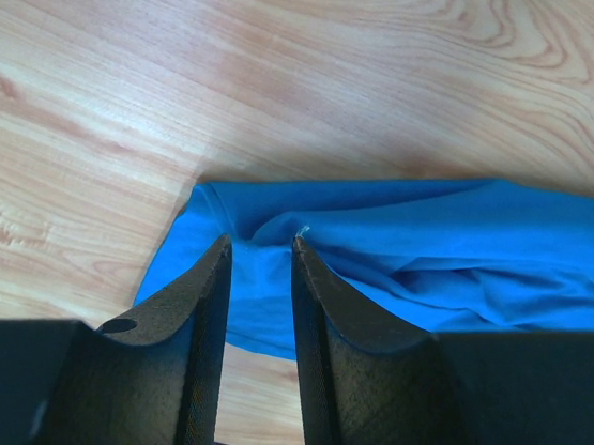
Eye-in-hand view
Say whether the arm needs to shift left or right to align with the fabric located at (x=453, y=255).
right
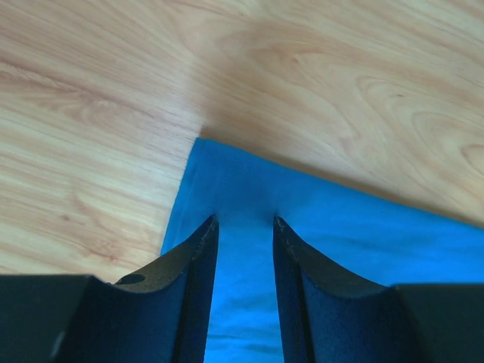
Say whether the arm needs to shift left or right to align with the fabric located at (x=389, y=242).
right
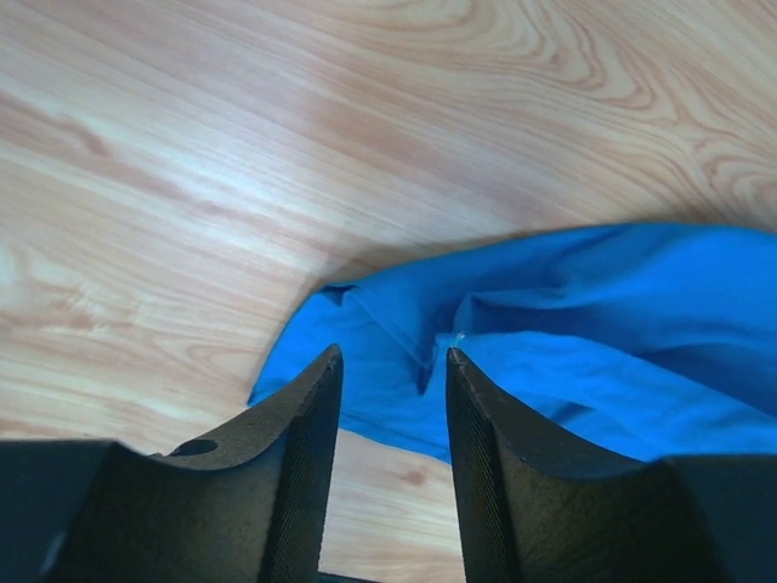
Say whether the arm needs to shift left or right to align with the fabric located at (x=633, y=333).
right
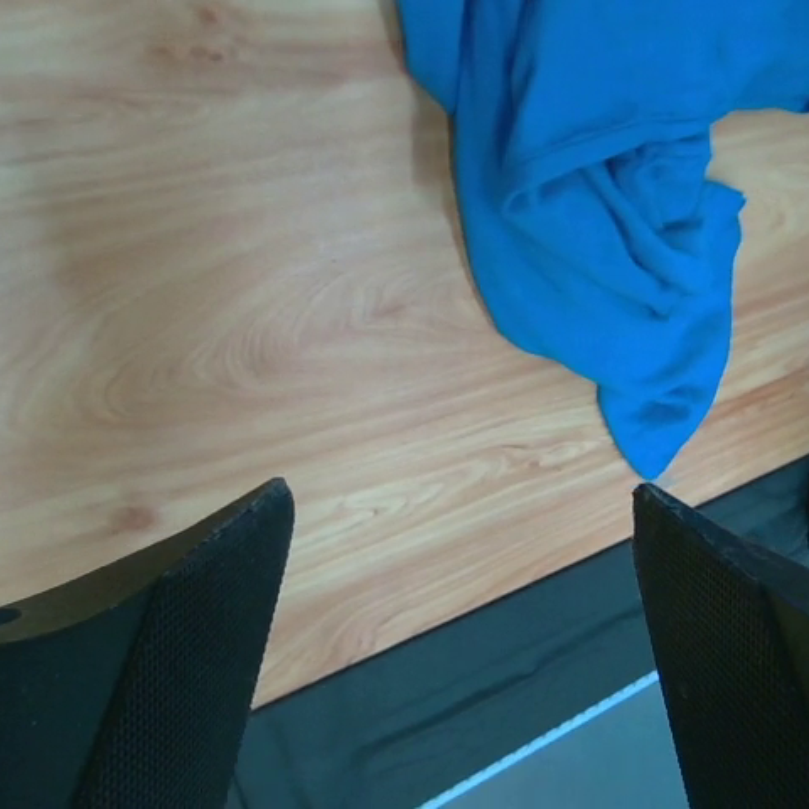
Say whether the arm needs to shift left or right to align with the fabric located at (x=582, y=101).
right
